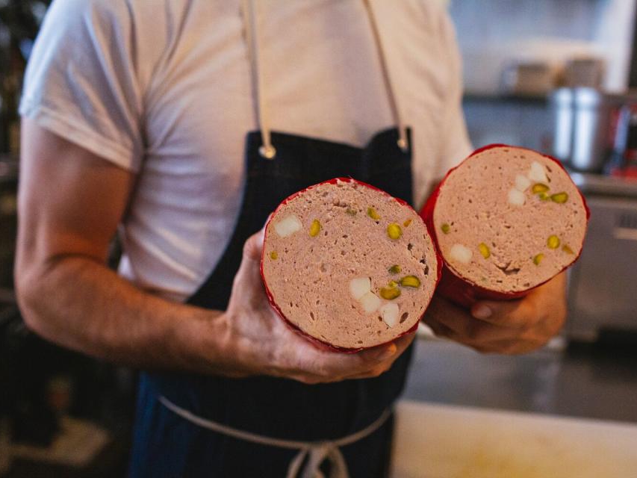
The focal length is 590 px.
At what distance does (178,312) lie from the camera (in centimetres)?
69

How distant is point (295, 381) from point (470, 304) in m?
0.29

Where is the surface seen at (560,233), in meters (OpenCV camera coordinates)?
(0.23, -0.01, 0.56)

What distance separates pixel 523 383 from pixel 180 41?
3.58 ft

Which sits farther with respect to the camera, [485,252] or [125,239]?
[125,239]

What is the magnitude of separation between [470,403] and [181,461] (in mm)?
693

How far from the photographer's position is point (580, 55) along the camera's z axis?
270cm

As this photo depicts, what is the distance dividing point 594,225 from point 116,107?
140cm

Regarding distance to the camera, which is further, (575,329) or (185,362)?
(575,329)

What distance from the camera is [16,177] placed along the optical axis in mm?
2021

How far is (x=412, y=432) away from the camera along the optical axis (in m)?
1.00

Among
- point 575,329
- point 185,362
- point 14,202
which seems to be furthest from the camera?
point 14,202

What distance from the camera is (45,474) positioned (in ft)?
6.24

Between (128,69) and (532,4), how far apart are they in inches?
99.1

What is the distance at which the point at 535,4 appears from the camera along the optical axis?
271cm

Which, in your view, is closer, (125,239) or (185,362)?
(185,362)

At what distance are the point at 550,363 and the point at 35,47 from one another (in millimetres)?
1352

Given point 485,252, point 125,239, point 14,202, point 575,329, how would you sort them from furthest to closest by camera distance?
point 14,202, point 575,329, point 125,239, point 485,252

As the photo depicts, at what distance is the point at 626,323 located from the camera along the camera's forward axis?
5.44 ft

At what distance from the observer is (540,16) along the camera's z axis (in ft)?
8.89

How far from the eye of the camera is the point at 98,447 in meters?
2.03

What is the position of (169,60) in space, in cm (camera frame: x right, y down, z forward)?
(-18, -21, 71)

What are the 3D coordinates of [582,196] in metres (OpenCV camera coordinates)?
(0.26, -0.04, 0.57)
